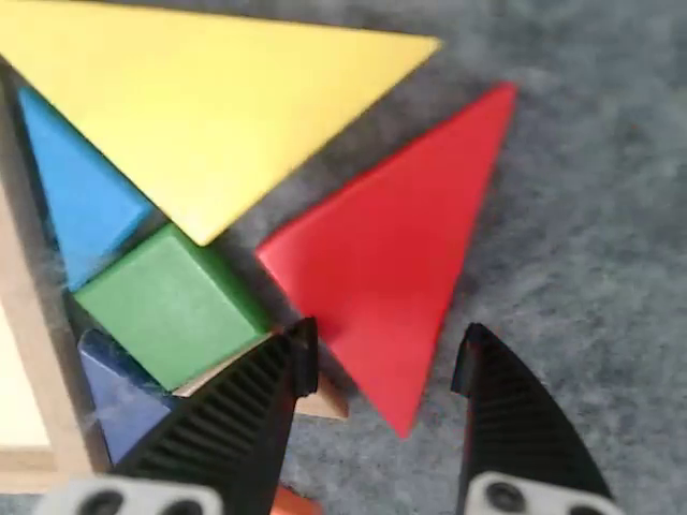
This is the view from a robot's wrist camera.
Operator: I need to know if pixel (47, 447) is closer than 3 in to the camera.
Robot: no
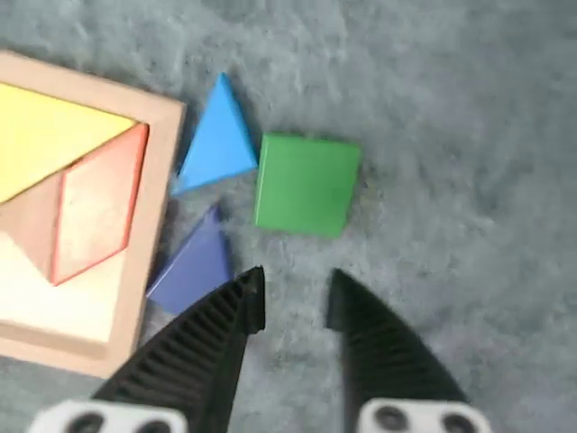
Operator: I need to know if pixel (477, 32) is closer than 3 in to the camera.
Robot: no
